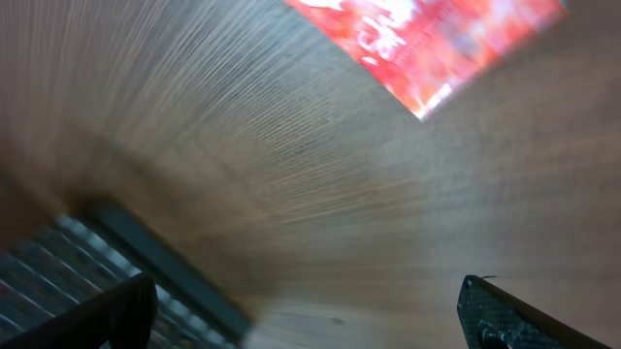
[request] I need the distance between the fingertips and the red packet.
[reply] 8.5 centimeters
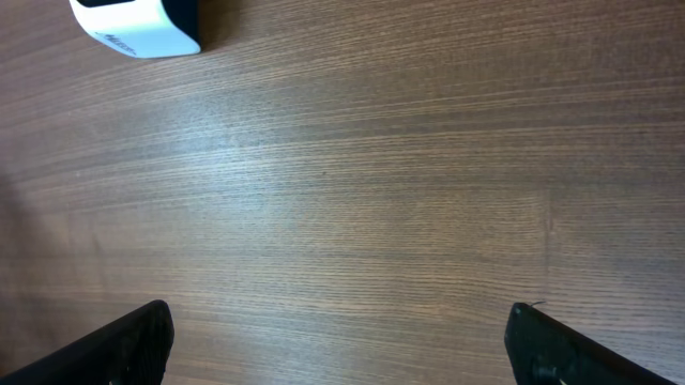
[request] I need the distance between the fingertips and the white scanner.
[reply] 29.2 centimeters
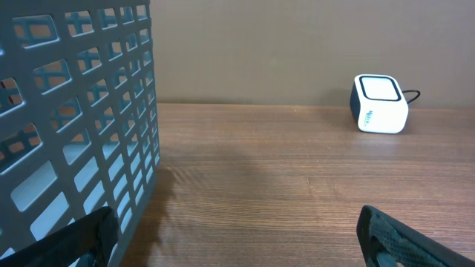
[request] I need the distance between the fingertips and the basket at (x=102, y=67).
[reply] 15.2 centimeters
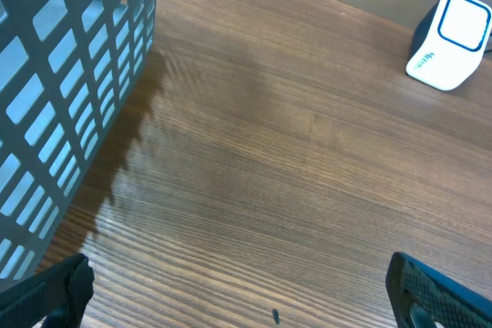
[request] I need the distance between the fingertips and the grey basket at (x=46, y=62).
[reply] 14.2 centimeters
